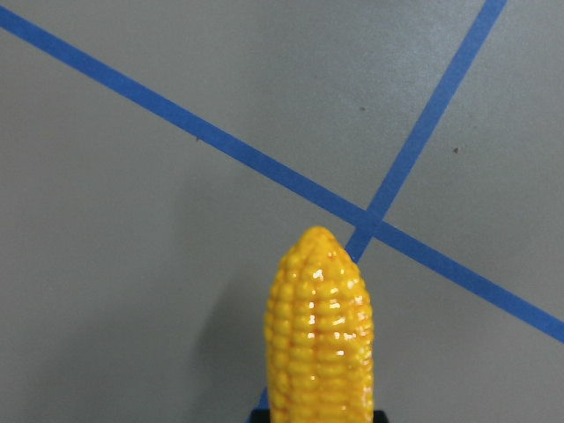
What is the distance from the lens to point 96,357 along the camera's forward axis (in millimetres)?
217

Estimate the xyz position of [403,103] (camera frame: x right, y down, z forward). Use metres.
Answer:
(0.064, -0.056, 0.215)

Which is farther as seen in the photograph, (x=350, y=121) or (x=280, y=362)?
(x=350, y=121)

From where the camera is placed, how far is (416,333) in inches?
8.54

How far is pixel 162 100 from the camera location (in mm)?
215

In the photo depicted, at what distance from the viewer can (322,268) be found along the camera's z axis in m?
0.128

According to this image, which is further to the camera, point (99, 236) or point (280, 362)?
point (99, 236)

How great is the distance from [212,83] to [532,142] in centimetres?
17.2

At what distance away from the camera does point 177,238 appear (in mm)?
216

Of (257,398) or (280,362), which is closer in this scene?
(280,362)

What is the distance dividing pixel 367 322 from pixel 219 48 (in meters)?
0.161

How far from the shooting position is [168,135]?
0.216 metres

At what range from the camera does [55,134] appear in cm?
21.6

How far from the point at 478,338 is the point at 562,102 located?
0.133m

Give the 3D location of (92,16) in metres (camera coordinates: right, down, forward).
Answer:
(-0.100, -0.103, 0.215)

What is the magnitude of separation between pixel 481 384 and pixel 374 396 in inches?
2.27

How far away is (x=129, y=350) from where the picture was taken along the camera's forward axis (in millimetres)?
217

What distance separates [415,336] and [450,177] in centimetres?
8.7

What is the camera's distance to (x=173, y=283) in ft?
0.711

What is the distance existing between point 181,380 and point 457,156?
0.189 meters

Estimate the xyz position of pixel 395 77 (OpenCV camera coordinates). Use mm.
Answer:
(60, -70, 215)
